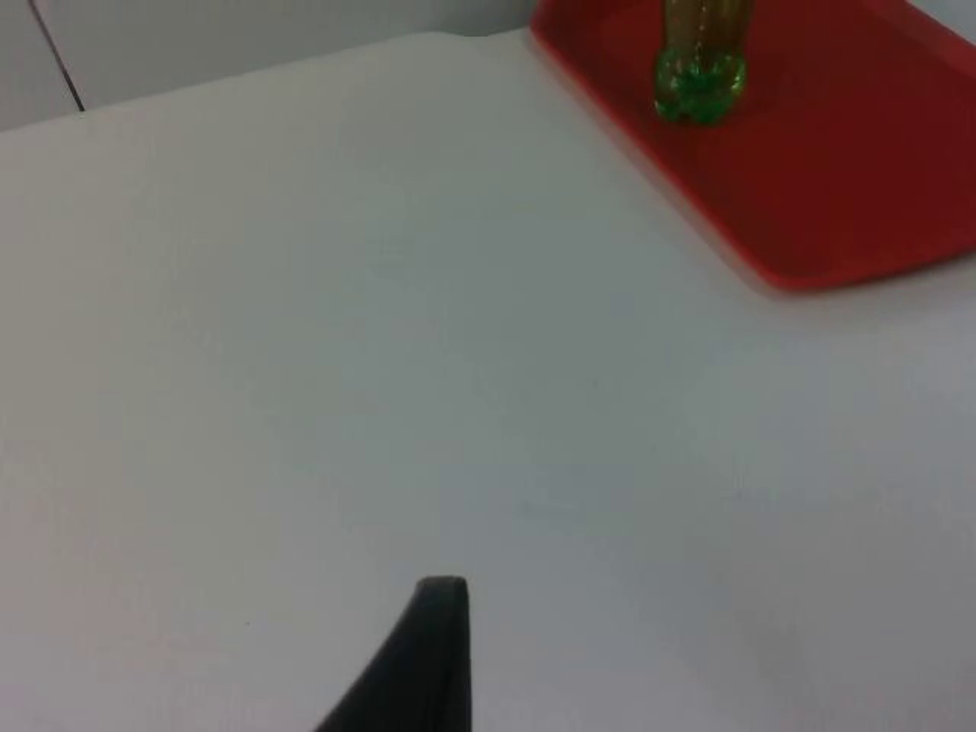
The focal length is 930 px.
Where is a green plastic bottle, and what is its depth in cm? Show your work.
Pixel: (699, 69)
Edge pixels: (657, 56), (744, 63)
Apparent span = sqrt((744 - 657)**2 + (63 - 56)**2) = 87 px
Actual span ~ 5.7 cm
Distance = focal length * actual span / apparent span = 930 * 5.7 / 87 = 60.9 cm
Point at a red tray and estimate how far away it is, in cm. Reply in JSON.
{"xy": [834, 179], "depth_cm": 59.6}
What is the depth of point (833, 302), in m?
0.53
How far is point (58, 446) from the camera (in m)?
0.50
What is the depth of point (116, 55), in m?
0.68
